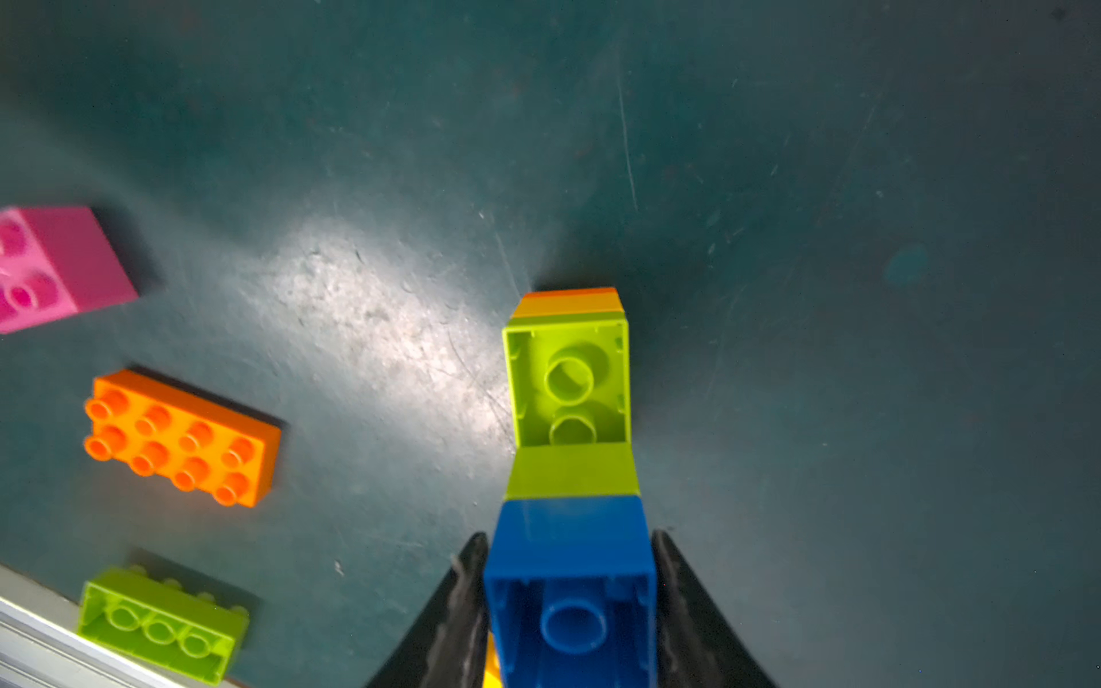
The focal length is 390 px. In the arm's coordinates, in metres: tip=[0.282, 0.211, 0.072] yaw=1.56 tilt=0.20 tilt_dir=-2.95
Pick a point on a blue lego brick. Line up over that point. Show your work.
Blue lego brick: at (571, 574)
Going straight down, the gripper lands at: (564, 555)
Offset right in the image ~ 0.002 m
Offset up in the image ~ 0.018 m (measured in the arm's xy plane; from this camera angle, the point appears below the landing spot)
Image right, in the arm's axes = (cos(yaw), sin(yaw)) = (cos(1.56), sin(1.56)) = (0.011, 1.000)
Image up, in the arm's axes = (-sin(yaw), cos(yaw)) = (-1.000, 0.011)
Move = offset right * image right + offset up * image up = 0.002 * (0.011, 1.000) + 0.018 * (-1.000, 0.011) = (-0.018, 0.002) m
New position = tip + move = (0.282, 0.211) + (-0.018, 0.002) = (0.264, 0.213) m
Length of the move = sqrt((-0.018)**2 + 0.002**2) = 0.018 m
Already lined up (within 0.02 m)? 0.018 < 0.02, so yes
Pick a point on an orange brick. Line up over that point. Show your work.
Orange brick: at (567, 302)
Going straight down, the gripper lands at: (564, 555)
Offset right in the image ~ -0.001 m
Offset up in the image ~ 0.052 m
Image right, in the arm's axes = (cos(yaw), sin(yaw)) = (cos(1.56), sin(1.56)) = (0.011, 1.000)
Image up, in the arm's axes = (-sin(yaw), cos(yaw)) = (-1.000, 0.011)
Move = offset right * image right + offset up * image up = -0.001 * (0.011, 1.000) + 0.052 * (-1.000, 0.011) = (-0.052, 0.000) m
New position = tip + move = (0.282, 0.211) + (-0.052, 0.000) = (0.230, 0.211) m
Length of the move = sqrt((-0.052)**2 + 0.000**2) = 0.052 m
Already lined up (within 0.02 m)? 0.052 >= 0.02, so no
